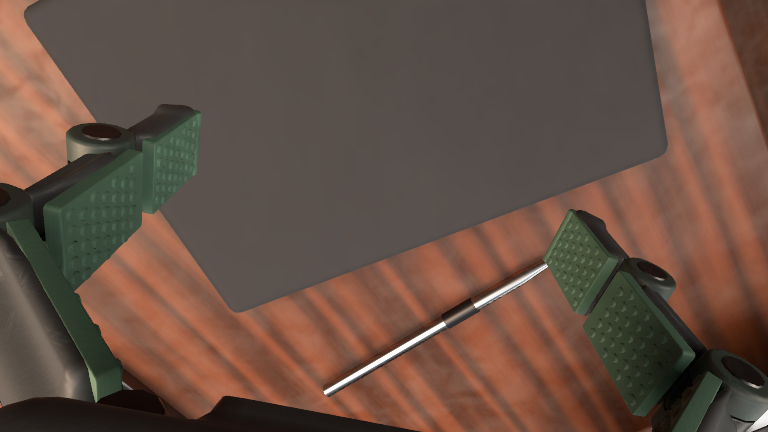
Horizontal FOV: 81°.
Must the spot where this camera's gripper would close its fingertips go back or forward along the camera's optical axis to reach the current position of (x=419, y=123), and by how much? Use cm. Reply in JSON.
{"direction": "forward", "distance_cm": 23.8}

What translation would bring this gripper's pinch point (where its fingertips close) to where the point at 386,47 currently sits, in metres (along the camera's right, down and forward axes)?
(0.001, -0.132, 0.210)

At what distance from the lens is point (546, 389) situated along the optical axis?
584 mm

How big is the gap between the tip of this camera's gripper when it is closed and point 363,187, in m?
0.266

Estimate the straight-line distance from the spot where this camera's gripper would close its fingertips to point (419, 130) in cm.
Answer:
25.2

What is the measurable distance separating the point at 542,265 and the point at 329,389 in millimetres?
298

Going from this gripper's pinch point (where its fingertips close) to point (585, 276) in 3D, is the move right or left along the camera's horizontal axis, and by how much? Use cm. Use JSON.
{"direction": "right", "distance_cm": 6.8}

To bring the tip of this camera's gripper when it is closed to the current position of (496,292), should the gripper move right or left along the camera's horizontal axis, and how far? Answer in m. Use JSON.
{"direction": "right", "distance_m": 0.124}

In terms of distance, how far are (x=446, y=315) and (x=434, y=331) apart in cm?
2.4

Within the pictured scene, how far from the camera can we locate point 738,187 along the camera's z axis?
0.464m

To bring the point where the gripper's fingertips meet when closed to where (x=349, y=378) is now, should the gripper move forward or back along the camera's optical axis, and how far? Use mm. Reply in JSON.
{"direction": "forward", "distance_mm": 383}

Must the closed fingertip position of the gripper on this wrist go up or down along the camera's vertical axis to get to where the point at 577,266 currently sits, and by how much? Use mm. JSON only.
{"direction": "down", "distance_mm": 27}

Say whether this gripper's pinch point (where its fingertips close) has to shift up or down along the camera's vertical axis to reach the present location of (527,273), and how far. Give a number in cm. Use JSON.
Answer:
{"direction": "down", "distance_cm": 7.2}

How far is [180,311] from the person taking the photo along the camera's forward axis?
525mm

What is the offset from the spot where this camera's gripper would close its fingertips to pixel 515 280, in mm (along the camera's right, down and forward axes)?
(143, 80, 325)

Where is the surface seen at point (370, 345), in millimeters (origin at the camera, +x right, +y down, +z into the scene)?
(-16, 158, 550)

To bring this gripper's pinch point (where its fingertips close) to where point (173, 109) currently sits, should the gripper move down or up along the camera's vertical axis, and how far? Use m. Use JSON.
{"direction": "up", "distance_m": 0.025}

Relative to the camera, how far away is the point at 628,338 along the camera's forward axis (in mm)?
126

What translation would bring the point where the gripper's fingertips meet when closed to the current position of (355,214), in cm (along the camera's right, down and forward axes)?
(-2.9, 0.8, 27.7)
